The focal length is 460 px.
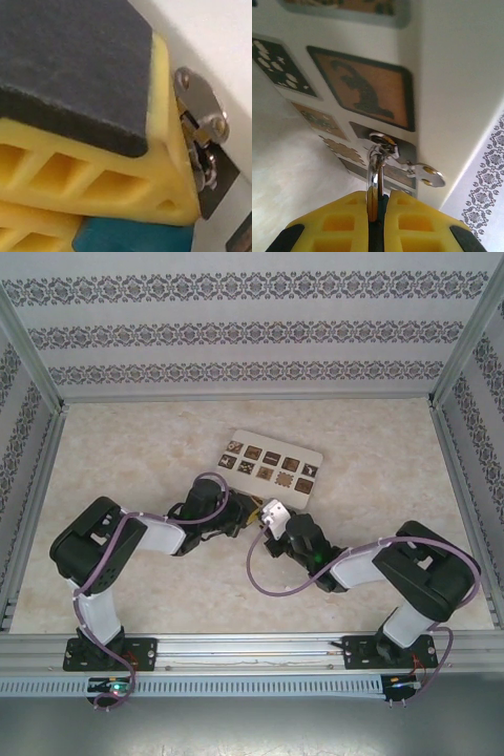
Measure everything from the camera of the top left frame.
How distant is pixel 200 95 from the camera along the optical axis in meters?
0.11

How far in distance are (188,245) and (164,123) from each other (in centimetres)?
3.4

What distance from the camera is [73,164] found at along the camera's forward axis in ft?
0.26

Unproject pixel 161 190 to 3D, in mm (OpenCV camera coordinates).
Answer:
(7, 12, 87)

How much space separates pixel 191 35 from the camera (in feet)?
0.37

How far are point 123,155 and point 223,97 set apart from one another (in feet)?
0.13

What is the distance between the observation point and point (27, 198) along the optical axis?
0.262 feet

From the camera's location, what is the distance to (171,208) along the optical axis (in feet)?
0.31

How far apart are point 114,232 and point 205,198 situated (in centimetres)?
4.1

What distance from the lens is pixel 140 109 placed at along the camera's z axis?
77mm

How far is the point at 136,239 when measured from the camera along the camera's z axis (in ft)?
0.30

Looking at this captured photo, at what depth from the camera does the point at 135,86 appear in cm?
8.0

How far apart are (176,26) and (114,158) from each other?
0.169 feet

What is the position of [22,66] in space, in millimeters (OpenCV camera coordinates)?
(-14, -8, 62)

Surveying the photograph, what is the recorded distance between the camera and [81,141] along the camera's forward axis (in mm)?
70

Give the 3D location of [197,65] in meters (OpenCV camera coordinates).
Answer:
(0.017, -0.014, 0.110)
